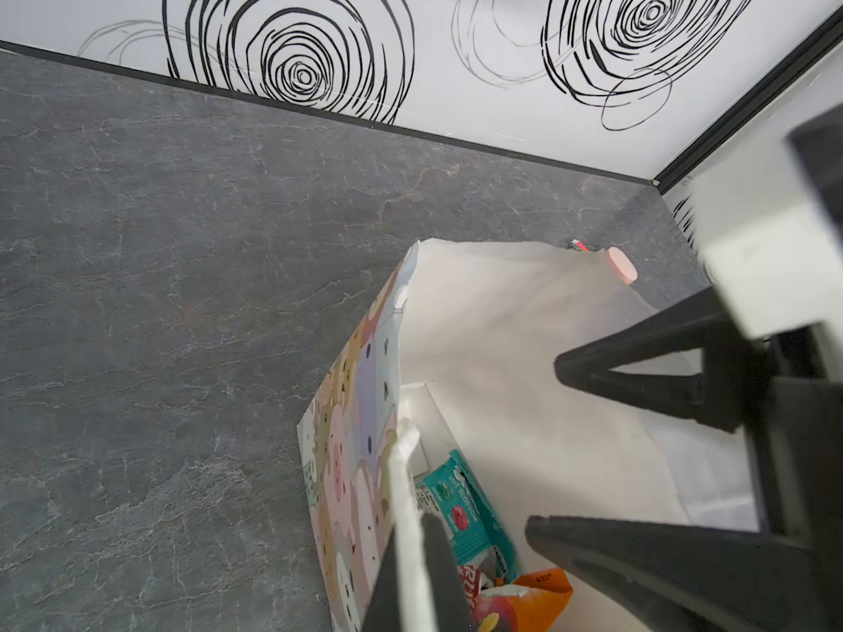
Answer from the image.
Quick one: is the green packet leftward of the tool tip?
nope
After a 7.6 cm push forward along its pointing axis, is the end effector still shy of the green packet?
yep
